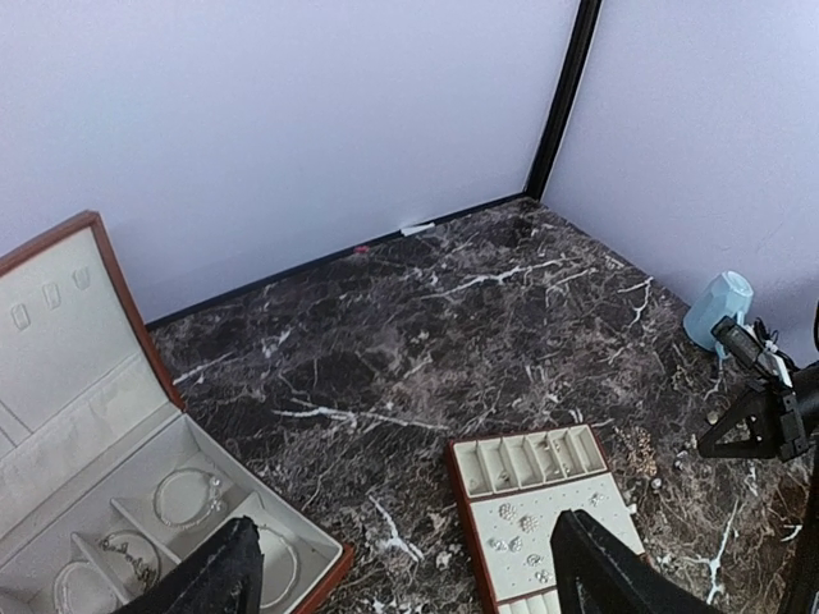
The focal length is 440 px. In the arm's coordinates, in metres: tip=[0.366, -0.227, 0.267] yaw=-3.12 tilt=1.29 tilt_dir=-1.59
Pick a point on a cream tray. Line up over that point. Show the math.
Cream tray: pixel (516, 482)
Spot straight below the gripper: below the picture
Error right in the picture ≈ 0.132 m
Error up in the picture ≈ 0.137 m
Picture right, in the arm's axes = (cos(yaw), sin(yaw)) = (cos(-3.12), sin(-3.12)) = (-1.000, -0.022)
Picture up, in the arm's axes = (-sin(yaw), cos(yaw)) = (0.022, -1.000)
Move = error right · picture right + error up · picture up = 0.132 · (-1.000, -0.022) + 0.137 · (0.022, -1.000) = (-0.129, -0.140) m
Goal = tip + move = (0.366, -0.227) + (-0.129, -0.140) = (0.237, -0.367) m
Length of the move = √((-0.129)² + (-0.140)²) = 0.190 m
Lined up already (within 0.02 m)? 0.190 ≥ 0.02, so no
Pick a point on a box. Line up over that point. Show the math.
Box: pixel (106, 459)
Spot straight below the gripper: below the picture
Error right in the picture ≈ -0.202 m
Error up in the picture ≈ 0.096 m
Picture right, in the arm's axes = (cos(yaw), sin(yaw)) = (cos(-3.12), sin(-3.12)) = (-1.000, -0.022)
Picture up, in the arm's axes = (-sin(yaw), cos(yaw)) = (0.022, -1.000)
Move = error right · picture right + error up · picture up = -0.202 · (-1.000, -0.022) + 0.096 · (0.022, -1.000) = (0.204, -0.092) m
Goal = tip + move = (0.366, -0.227) + (0.204, -0.092) = (0.570, -0.319) m
Length of the move = √(0.204² + (-0.092)²) = 0.224 m
Lined up already (within 0.02 m)? 0.224 ≥ 0.02, so no
